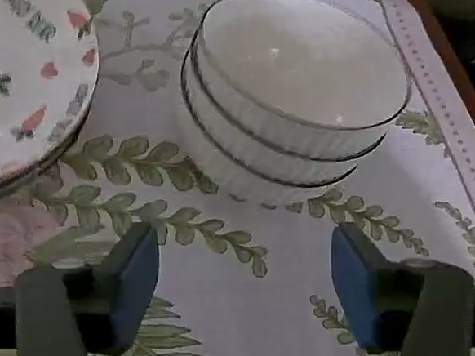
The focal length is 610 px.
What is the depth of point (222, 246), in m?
0.345
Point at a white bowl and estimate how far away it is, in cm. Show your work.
Location: (302, 71)
Opposite edges: (201, 24), (392, 120)
Apparent size = √((392 - 201)² + (120 - 24)²) = 214 px
Physical size ≈ 11.1 cm
Distance from the camera = focal length · physical size / apparent size = 610 · 11.1 / 214 = 31.6 cm
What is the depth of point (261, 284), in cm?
33.8
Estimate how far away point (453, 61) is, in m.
0.575
